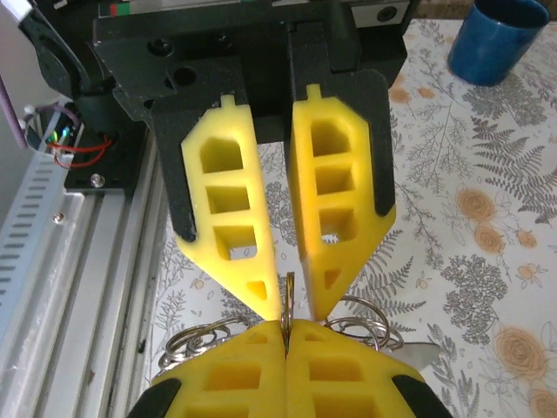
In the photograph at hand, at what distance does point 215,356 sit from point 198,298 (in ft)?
0.775

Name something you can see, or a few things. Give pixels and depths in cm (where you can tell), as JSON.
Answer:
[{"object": "silver key blade", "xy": [422, 354], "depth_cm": 27.7}, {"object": "keyring", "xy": [287, 292]}]

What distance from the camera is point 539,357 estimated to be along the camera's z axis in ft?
0.918

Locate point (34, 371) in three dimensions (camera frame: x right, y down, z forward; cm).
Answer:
(-19.1, 12.6, 26.0)

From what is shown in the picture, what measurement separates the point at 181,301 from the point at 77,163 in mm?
189

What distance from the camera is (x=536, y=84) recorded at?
47.0 cm

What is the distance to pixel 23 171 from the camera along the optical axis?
35.8 cm

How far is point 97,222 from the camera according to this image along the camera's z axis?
0.332 metres

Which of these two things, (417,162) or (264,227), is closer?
(264,227)

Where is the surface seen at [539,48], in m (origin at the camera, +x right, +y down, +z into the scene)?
(0.396, -0.246, 0.517)

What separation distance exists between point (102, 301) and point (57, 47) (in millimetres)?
214

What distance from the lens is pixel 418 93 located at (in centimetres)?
45.0

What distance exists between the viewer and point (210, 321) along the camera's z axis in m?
0.286

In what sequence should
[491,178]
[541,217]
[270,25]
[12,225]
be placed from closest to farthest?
[270,25], [12,225], [541,217], [491,178]

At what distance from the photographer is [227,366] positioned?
0.232ft

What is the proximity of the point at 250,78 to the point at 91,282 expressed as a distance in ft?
0.884

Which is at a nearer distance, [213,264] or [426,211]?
[213,264]

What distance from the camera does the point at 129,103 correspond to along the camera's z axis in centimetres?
11.7
